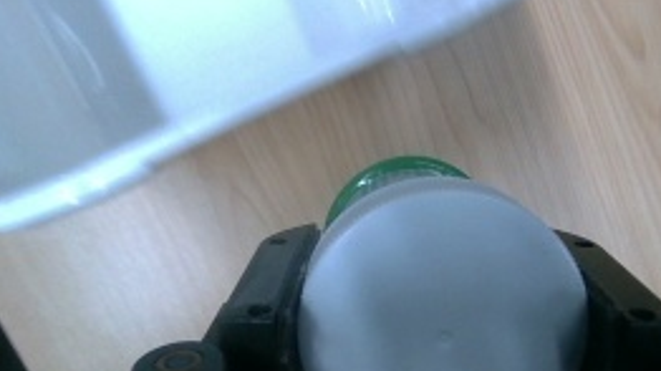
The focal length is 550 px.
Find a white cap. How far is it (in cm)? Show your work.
Location: (442, 304)
Opposite edges: (304, 300), (584, 340)
Apparent span = √((584 − 304)² + (340 − 300)²) = 283 px
Actual span ≈ 4.2 cm
Distance = focal length × actual span / apparent span = 550 × 4.2 / 283 = 8.2 cm
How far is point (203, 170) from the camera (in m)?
0.26
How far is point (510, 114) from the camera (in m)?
0.28
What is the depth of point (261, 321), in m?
0.07
